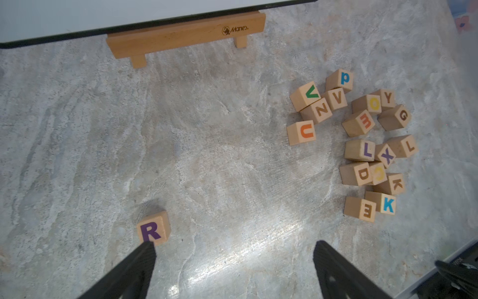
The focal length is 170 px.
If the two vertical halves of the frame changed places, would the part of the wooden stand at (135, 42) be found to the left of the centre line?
no

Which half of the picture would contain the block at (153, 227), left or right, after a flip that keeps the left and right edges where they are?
left

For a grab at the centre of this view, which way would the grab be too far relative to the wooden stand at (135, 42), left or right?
right

